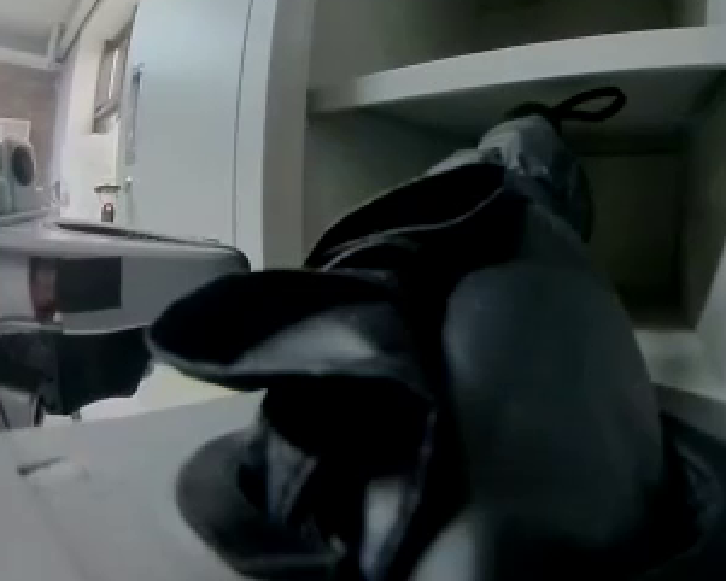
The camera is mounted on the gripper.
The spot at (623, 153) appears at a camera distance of 38 cm.
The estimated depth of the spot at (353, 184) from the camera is 26 cm.
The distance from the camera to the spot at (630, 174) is 39 cm.
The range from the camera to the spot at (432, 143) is 31 cm.
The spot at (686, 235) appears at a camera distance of 31 cm.
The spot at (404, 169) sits 29 cm from the camera.
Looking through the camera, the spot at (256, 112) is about 21 cm away.
